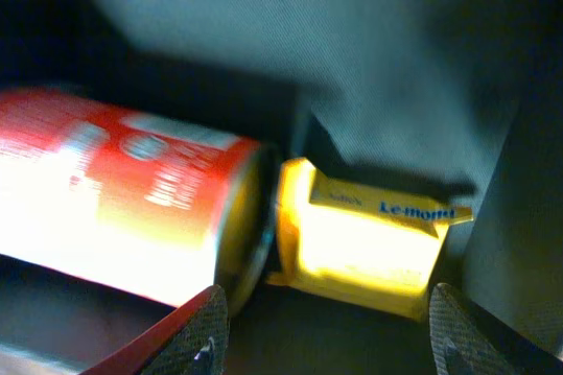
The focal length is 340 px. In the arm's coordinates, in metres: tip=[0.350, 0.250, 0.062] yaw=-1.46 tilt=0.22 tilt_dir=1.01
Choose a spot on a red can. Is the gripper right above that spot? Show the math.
Red can: pixel (134, 193)
Spot straight below the gripper: (344, 243)
Gap right in the image ~ -0.061 m
Gap up in the image ~ 0.028 m
Image right, in the arm's axes = (cos(yaw), sin(yaw)) = (cos(-1.46), sin(-1.46)) = (0.111, -0.994)
Image up, in the arm's axes = (-sin(yaw), cos(yaw)) = (0.994, 0.111)
Move = gap right * image right + gap up * image up = -0.061 * (0.111, -0.994) + 0.028 * (0.994, 0.111) = (0.021, 0.064) m
Target = tip + move = (0.350, 0.250) + (0.021, 0.064) = (0.371, 0.314) m
Length of the move = sqrt(0.021**2 + 0.064**2) = 0.067 m
Lined up (within 0.02 m)? 0.067 >= 0.02, so no
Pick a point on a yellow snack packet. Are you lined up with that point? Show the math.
Yellow snack packet: pixel (361, 233)
Spot straight below the gripper: (344, 243)
Gap right in the image ~ 0.007 m
Gap up in the image ~ 0.005 m
Image right, in the arm's axes = (cos(yaw), sin(yaw)) = (cos(-1.46), sin(-1.46)) = (0.111, -0.994)
Image up, in the arm's axes = (-sin(yaw), cos(yaw)) = (0.994, 0.111)
Move = gap right * image right + gap up * image up = 0.007 * (0.111, -0.994) + 0.005 * (0.994, 0.111) = (0.006, -0.006) m
Target = tip + move = (0.350, 0.250) + (0.006, -0.006) = (0.356, 0.244) m
Length of the move = sqrt(0.006**2 + (-0.006)**2) = 0.008 m
Lined up (within 0.02 m)? 0.008 < 0.02, so yes
